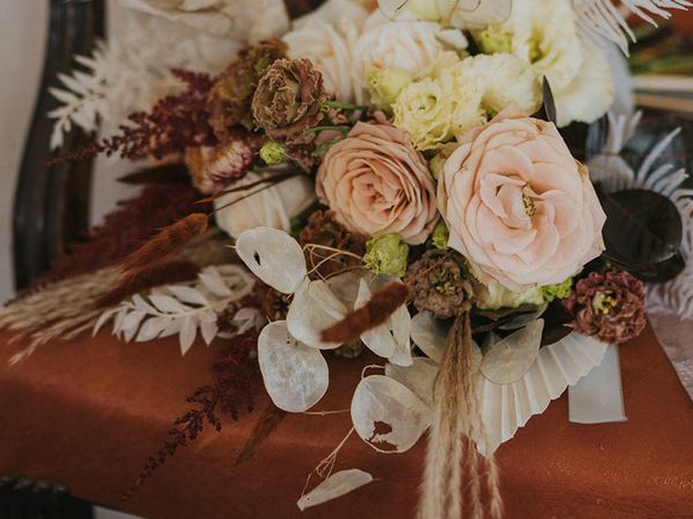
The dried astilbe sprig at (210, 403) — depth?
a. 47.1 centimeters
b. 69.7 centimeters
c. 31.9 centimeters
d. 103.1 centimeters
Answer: b
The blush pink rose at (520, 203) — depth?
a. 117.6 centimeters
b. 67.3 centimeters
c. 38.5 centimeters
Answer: b
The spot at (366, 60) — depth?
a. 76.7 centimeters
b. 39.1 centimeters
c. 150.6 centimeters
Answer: a
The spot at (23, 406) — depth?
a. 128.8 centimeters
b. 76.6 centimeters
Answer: b
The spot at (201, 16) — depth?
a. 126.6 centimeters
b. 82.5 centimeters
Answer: b
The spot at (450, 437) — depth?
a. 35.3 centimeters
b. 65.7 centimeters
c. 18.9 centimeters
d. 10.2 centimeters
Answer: b
